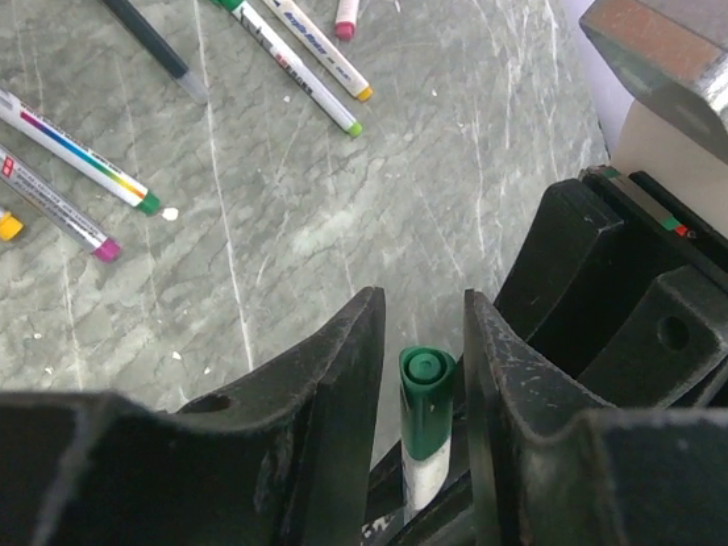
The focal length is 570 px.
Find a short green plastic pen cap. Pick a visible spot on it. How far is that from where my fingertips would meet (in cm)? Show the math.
Where the fingertips would meet: pixel (424, 300), depth ≈ 14.9 cm
Short green plastic pen cap: pixel (427, 400), depth ≈ 12.3 cm
Ahead = object depth - fingertip depth = 12.3 - 14.9 = -2.6 cm
Right of the fingertips ≈ 0.2 cm
Down from the fingertips ≈ 1.9 cm
Total distance = √(ahead² + right² + down²) = √((-2.6)² + 0.2² + 1.9²) = 3.2 cm
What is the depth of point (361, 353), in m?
0.109
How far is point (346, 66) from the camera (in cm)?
35.4
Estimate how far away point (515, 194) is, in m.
0.507
